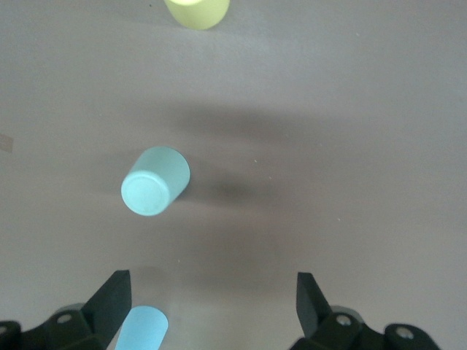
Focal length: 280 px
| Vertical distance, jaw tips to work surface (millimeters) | 241 |
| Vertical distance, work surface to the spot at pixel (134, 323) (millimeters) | 31 |
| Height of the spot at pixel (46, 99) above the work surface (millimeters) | 0 |
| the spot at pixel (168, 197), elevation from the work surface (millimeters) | 80 |
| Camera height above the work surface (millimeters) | 375 |
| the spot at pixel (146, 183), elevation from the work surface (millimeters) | 84 |
